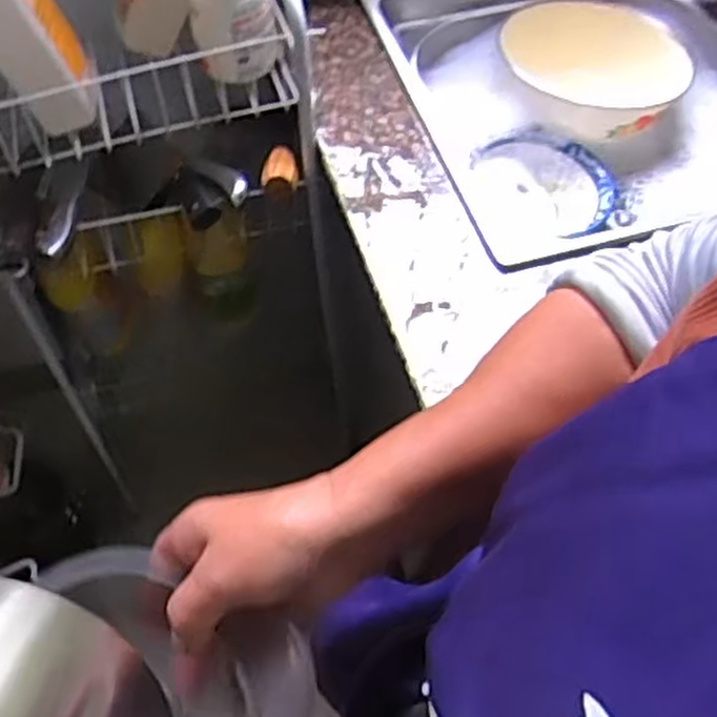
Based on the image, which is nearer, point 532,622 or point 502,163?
point 532,622

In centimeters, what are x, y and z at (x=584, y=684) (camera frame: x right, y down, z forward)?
(5.7, 8.3, 21.4)

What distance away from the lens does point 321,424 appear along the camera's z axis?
1147 mm

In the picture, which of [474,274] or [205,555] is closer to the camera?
[205,555]

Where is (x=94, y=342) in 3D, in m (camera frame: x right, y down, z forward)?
(-0.359, -0.022, 1.096)

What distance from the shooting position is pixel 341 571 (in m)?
0.36

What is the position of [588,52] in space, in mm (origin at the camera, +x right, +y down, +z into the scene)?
(265, -354, 951)

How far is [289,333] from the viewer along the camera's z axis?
1.09 metres

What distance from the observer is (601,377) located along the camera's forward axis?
38.1 centimetres

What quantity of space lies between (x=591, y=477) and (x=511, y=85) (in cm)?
69.8

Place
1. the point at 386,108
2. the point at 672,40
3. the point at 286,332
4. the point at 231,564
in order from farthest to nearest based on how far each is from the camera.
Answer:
the point at 286,332 > the point at 672,40 > the point at 386,108 > the point at 231,564

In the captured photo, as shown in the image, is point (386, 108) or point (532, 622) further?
point (386, 108)

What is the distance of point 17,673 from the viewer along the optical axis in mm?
286

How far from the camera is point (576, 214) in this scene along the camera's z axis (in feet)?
2.81

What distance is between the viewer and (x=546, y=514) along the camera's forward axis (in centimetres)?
26.8

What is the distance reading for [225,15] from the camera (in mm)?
722

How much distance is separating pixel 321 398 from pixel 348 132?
0.44 m

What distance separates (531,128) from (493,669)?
28.38 inches

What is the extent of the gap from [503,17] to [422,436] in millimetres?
715

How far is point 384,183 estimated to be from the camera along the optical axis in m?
0.74

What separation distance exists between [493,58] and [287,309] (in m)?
0.40

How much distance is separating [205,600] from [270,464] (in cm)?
85.3

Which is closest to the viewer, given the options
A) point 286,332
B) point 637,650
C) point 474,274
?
point 637,650
